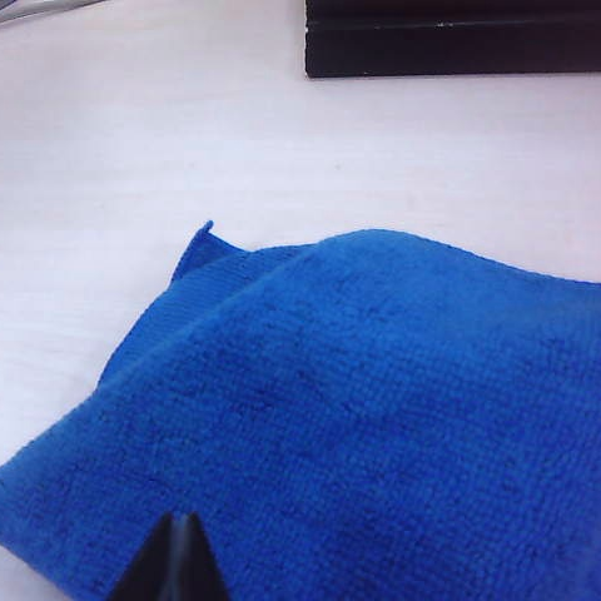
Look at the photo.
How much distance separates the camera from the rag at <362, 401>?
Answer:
It's about 5.0 inches away.
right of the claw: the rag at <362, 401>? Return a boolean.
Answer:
True
